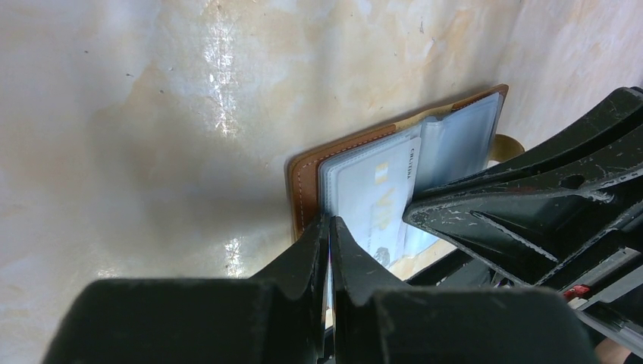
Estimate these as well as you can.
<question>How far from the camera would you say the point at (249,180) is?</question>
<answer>roughly 0.121 m</answer>
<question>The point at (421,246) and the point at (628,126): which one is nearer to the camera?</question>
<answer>the point at (628,126)</answer>
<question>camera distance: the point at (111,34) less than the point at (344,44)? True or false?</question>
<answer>true</answer>
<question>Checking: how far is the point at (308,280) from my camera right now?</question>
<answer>roughly 0.077 m</answer>
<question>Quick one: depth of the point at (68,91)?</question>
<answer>roughly 0.077 m</answer>
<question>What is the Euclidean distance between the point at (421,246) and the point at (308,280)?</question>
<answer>roughly 0.163 m</answer>
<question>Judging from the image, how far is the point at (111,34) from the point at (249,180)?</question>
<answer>roughly 0.060 m</answer>
